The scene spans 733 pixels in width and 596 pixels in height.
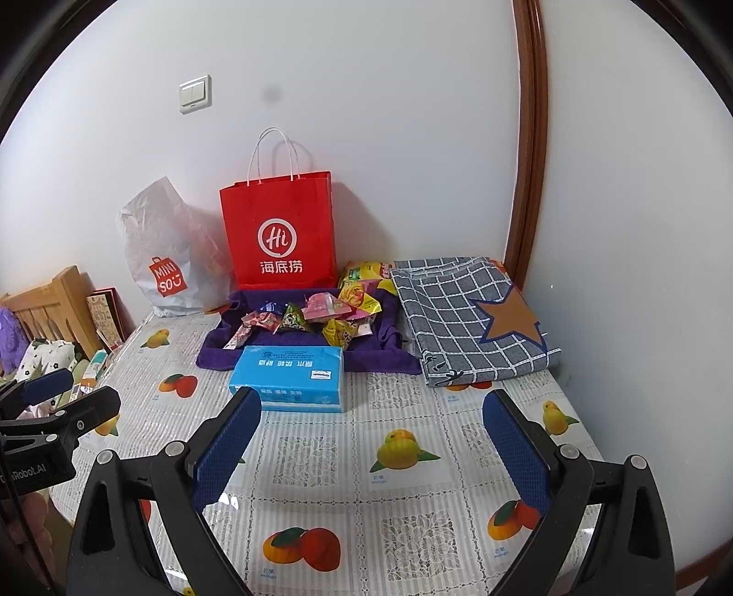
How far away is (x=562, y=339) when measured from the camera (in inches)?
21.06

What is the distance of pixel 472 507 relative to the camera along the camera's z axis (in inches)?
9.88

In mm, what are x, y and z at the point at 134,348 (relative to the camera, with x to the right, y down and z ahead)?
(-529, 81, 461)

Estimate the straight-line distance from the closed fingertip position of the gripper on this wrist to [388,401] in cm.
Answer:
28.3

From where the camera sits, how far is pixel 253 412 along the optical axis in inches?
3.99

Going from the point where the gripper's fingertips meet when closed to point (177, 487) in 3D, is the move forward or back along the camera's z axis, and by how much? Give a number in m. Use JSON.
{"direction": "back", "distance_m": 0.081}

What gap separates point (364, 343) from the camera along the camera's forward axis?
49.1 cm

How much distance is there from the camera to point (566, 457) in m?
0.060

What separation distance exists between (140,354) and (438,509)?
24.27 inches

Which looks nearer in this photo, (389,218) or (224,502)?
(224,502)

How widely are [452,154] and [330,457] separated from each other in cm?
64.7

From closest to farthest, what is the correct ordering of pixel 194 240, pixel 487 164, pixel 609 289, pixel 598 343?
pixel 609 289
pixel 598 343
pixel 194 240
pixel 487 164

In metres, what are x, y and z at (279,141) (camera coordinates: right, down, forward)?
(-0.207, -0.379, 0.526)

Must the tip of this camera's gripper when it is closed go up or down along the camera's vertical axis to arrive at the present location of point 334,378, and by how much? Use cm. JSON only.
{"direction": "down", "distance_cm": 4.9}

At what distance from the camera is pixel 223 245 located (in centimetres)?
64.2

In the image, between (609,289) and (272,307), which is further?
(272,307)

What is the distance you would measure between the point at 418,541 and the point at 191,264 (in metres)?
0.621

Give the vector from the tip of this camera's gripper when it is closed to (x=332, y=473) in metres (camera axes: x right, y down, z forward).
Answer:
(-0.049, 0.155, 0.166)

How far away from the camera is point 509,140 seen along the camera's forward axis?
1.780ft

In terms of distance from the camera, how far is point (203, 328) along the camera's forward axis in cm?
53.5

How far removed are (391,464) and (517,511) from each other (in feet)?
0.556

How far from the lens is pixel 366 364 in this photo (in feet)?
1.438

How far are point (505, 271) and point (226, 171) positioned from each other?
0.724 meters

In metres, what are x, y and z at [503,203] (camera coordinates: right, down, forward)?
(0.338, -0.279, 0.637)

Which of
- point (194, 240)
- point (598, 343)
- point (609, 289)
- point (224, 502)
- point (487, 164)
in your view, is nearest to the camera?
point (224, 502)

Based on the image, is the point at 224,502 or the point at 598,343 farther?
the point at 598,343

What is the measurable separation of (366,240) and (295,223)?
0.204 m
